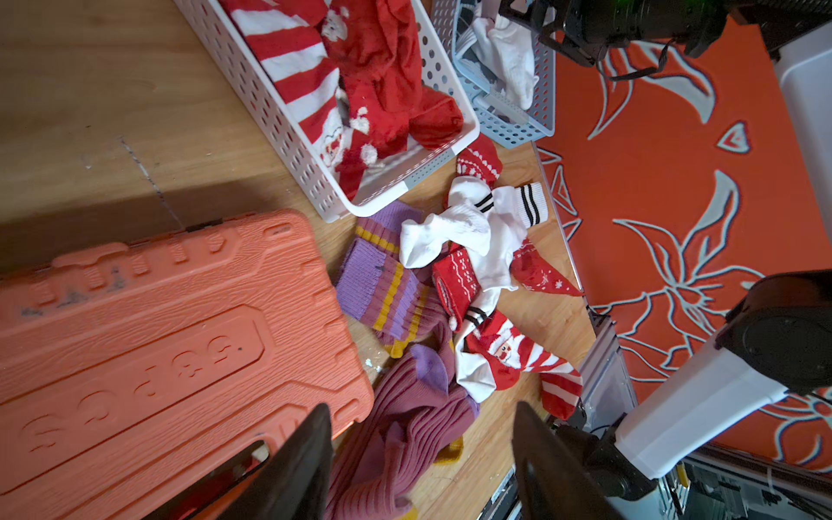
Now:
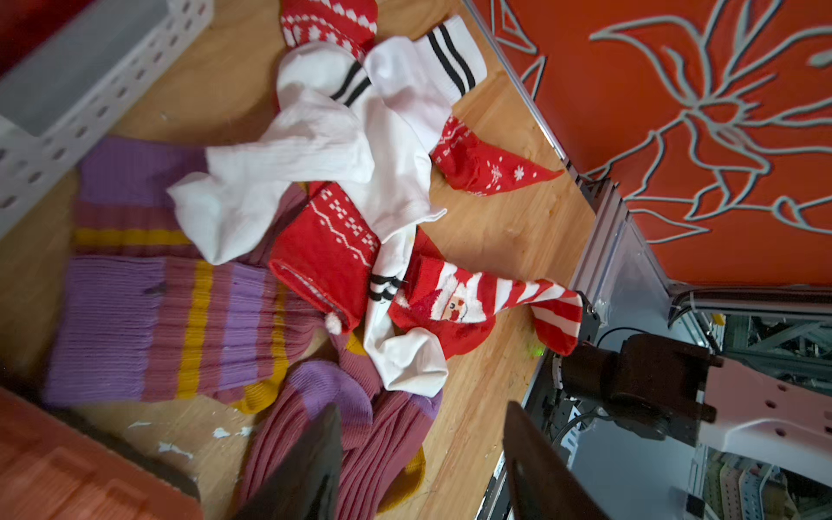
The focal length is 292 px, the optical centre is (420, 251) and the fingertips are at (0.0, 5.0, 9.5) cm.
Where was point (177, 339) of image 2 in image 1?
[382, 296]
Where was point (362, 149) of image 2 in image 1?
[488, 238]
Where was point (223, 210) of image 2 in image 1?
[418, 243]
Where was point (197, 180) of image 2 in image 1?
[417, 224]
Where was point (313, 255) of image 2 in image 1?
[448, 281]
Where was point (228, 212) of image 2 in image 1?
[420, 244]
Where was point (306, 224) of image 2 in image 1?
[446, 264]
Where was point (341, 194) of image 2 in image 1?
[466, 256]
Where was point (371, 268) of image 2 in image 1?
[471, 303]
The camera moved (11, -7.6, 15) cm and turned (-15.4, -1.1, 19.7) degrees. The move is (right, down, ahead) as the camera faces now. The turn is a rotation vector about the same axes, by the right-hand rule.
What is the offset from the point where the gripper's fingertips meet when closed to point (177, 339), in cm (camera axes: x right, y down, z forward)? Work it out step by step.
Same point in image 1: (382, 296)
Lens distortion: small
With the camera's turn undone = (382, 296) rotated by (15.4, 1.1, -19.7) degrees = (392, 228)
Disparity in x = 392 − 177 = 215 px
Pixels from centre = 392 − 420 = -28 px
Depth = (focal length × move right − pixels from centre × move ahead) ÷ disparity = (292 × 11 − (-28) × 15) ÷ 215 = (3212 − (-420)) ÷ 215 = 3632 ÷ 215 = 16.9 cm
Right of the camera ≈ -14.1 cm
Down from the camera ≈ 4.8 cm
From the fingertips = (right, down, depth) − fingertips = (-14.1, 4.8, 16.9) − (0.0, 5.0, 9.5) = (-14.1, -0.2, 7.4) cm
Would closing now pinch that exact spot? no
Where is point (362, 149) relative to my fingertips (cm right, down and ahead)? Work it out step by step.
Same point in image 1: (488, 238)
Lens distortion: small
With the camera's turn undone = (488, 238) rotated by (15.4, 1.1, -19.7) degrees = (475, 132)
Disparity in x = 475 − 362 = 113 px
Pixels from centre = 475 − 420 = 55 px
Depth = (focal length × move right − pixels from centre × move ahead) ÷ disparity = (292 × 11 − 55 × 15) ÷ 113 = (3212 − 825) ÷ 113 = 2387 ÷ 113 = 21.1 cm
Right of the camera ≈ -4.2 cm
Down from the camera ≈ -6.9 cm
From the fingertips = (right, down, depth) − fingertips = (-4.2, -6.9, 21.1) − (0.0, 5.0, 9.5) = (-4.2, -11.9, 11.6) cm
Would closing now pinch that exact spot? no
